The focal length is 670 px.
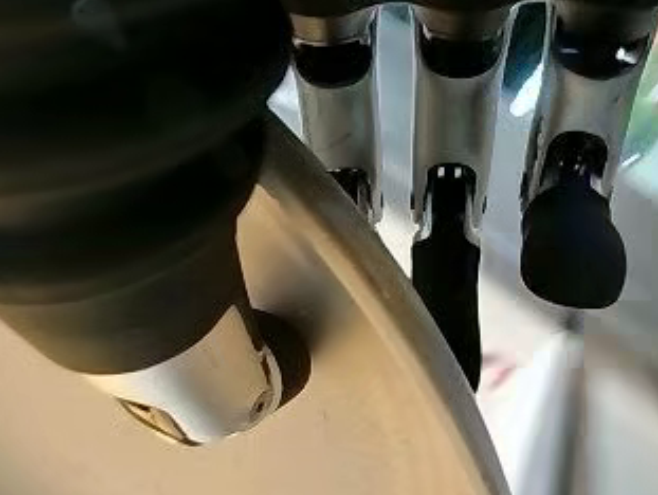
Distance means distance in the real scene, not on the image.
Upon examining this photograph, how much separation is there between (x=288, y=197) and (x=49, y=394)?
12.8 centimetres

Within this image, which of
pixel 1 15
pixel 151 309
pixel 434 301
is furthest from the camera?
pixel 434 301

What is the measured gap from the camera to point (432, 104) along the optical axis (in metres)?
0.134

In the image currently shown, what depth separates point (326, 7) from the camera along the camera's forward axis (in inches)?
3.85

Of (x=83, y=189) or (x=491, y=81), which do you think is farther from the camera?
(x=491, y=81)

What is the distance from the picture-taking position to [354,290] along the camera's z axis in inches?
3.19

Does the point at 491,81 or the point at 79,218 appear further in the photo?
the point at 491,81

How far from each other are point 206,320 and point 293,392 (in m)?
0.044

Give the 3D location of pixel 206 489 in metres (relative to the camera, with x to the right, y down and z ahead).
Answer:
(-0.032, 0.063, 0.166)

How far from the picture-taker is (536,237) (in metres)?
0.128

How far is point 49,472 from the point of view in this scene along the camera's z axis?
0.190m

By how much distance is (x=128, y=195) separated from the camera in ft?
0.198

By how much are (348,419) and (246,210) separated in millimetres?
45

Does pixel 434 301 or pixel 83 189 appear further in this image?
pixel 434 301

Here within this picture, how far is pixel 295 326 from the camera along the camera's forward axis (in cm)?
11.5

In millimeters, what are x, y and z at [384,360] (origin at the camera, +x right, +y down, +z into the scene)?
(9, 19, 108)

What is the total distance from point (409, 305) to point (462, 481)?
0.037 meters

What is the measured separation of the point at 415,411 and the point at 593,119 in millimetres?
64

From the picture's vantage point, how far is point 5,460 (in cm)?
19.2

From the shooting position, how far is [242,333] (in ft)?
0.281

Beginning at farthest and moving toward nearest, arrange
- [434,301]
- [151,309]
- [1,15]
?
[434,301]
[151,309]
[1,15]

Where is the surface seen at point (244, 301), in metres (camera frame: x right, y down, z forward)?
(-0.011, 0.007, 0.087)
